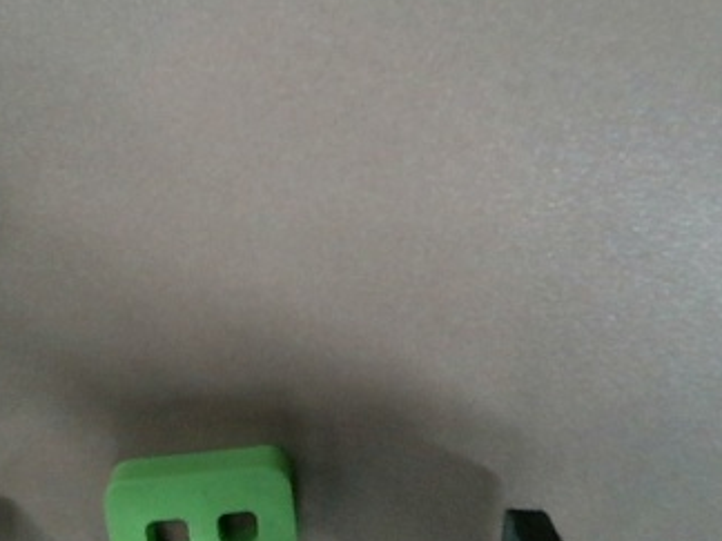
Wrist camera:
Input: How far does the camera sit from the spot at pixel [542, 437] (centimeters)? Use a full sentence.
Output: The camera is separated from the spot at pixel [542, 437] by 15.3 cm.
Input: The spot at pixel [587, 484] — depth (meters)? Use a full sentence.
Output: The spot at pixel [587, 484] sits 0.156 m from the camera.
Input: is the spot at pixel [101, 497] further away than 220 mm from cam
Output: No.
